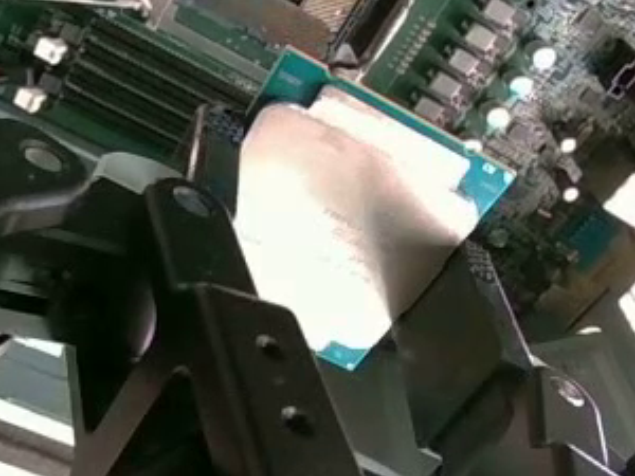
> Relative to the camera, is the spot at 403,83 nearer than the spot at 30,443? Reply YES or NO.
NO
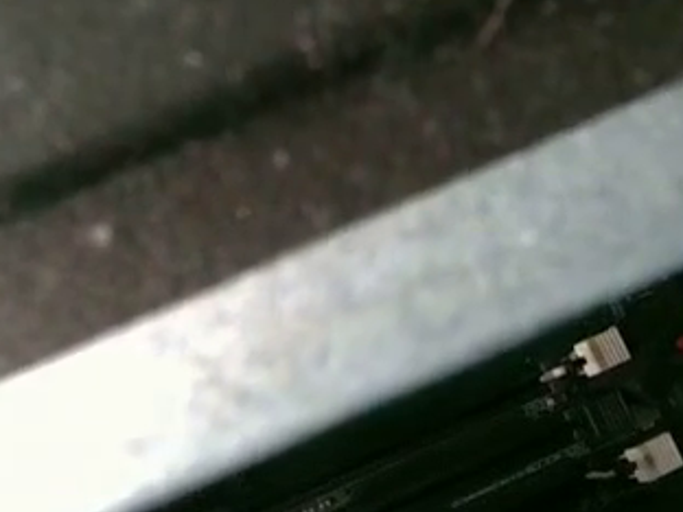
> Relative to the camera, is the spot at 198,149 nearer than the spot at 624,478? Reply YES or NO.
YES
